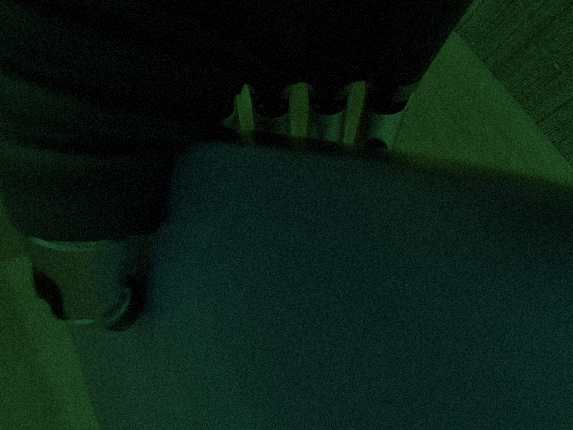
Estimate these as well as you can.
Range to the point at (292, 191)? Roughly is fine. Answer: Approx. 0.07 meters.
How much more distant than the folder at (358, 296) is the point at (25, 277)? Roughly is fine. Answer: Approx. 0.28 meters.
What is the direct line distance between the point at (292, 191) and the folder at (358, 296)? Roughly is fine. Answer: Approx. 0.03 meters.
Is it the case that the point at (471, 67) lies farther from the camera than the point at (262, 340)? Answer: Yes.
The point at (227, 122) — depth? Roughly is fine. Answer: Approx. 0.08 meters.
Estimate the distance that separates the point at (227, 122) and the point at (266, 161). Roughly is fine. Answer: Approx. 0.02 meters.
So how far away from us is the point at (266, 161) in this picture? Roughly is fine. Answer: Approx. 0.06 meters.
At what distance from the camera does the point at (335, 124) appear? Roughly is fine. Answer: Approx. 0.10 meters.
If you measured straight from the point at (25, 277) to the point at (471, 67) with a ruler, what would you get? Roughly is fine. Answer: Approx. 0.69 meters.
